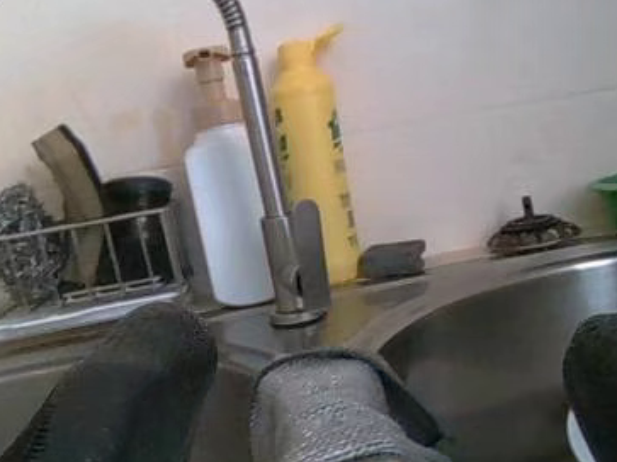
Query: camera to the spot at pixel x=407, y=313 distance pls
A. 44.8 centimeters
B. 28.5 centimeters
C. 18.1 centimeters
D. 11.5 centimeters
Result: A.
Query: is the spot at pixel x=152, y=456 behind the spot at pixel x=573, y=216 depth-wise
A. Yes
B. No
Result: B.
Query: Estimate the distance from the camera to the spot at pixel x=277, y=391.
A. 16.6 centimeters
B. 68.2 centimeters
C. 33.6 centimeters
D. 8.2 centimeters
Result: C.
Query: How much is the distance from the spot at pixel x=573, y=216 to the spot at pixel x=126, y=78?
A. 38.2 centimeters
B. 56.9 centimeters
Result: A.
